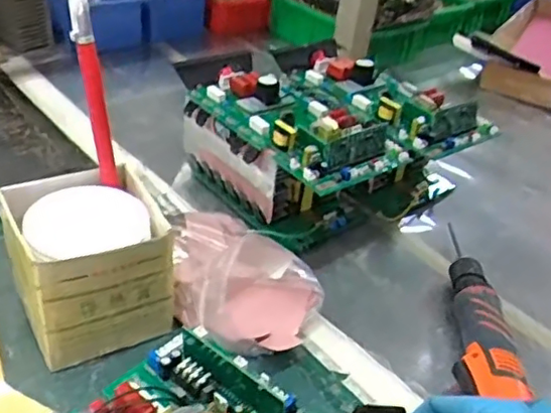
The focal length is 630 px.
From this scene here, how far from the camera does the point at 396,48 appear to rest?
39.74 inches

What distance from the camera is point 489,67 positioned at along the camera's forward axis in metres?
0.978

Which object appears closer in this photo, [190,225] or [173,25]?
[190,225]

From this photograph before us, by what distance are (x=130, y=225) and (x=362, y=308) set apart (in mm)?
230

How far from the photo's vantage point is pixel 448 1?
44.05 inches

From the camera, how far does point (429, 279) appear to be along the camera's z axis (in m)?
0.620

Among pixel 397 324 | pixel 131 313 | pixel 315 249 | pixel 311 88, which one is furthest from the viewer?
pixel 311 88

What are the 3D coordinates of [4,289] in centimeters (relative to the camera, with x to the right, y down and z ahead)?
(-23.2, 7.1, 54.3)

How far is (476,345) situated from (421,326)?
6.2 cm

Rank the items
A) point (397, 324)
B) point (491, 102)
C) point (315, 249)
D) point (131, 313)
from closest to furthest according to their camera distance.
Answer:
1. point (131, 313)
2. point (397, 324)
3. point (315, 249)
4. point (491, 102)

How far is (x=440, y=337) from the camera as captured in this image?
57.0 centimetres

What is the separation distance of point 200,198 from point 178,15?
44.3cm

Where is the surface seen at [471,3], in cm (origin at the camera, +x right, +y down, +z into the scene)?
(33.3, -34.4, 107.4)

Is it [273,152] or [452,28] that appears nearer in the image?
[273,152]

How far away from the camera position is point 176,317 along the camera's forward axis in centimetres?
53.8

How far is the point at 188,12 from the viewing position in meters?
1.043

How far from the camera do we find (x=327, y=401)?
0.500 m

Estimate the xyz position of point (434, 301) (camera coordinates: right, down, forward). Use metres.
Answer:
(0.150, 0.090, 0.596)

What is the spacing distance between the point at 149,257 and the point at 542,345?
352 mm

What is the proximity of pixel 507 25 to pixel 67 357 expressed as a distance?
97.1 centimetres

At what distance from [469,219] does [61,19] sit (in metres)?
0.662

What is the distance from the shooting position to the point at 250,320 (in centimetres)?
56.8
